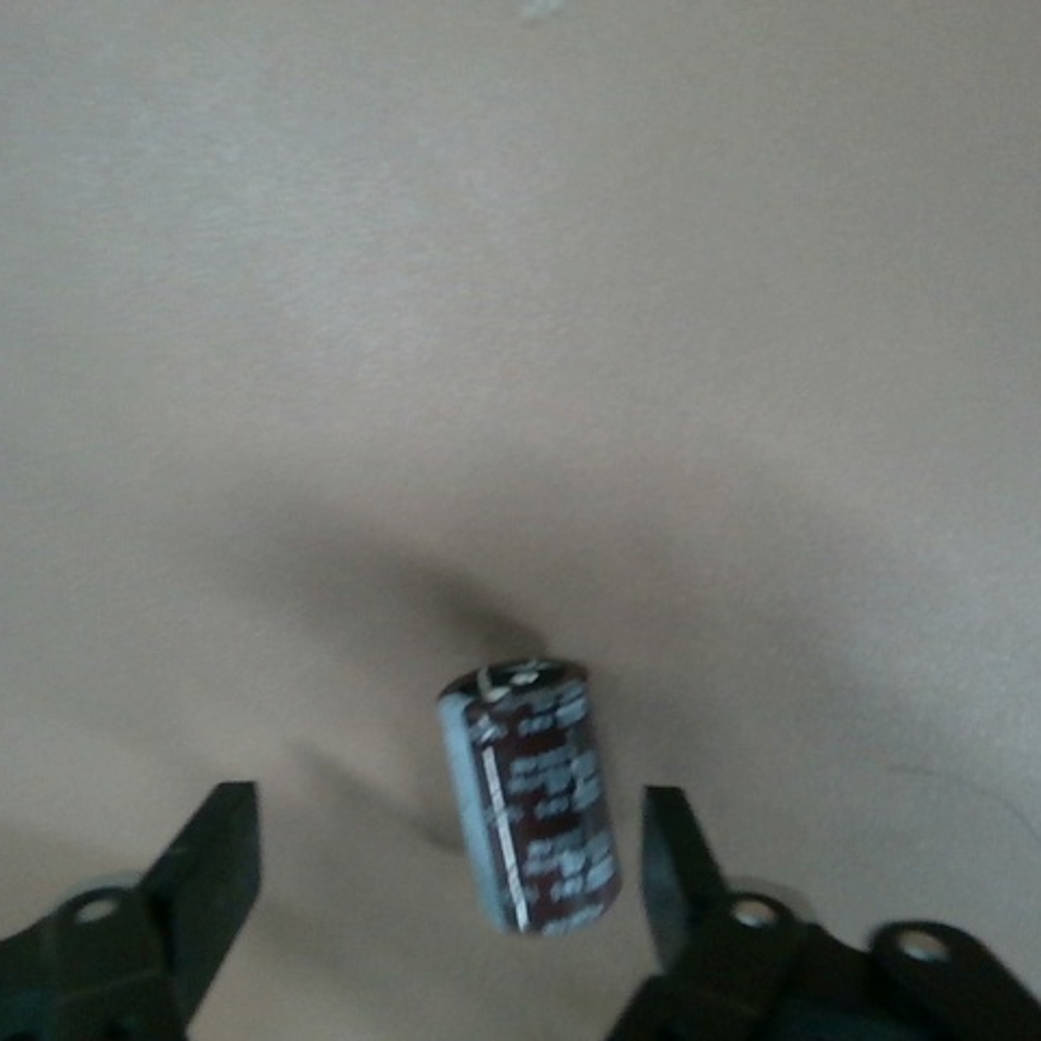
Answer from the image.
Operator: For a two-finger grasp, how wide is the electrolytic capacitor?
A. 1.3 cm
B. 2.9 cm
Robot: B. 2.9 cm
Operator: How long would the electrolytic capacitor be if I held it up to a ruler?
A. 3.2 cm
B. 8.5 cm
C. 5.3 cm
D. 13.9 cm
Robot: C. 5.3 cm
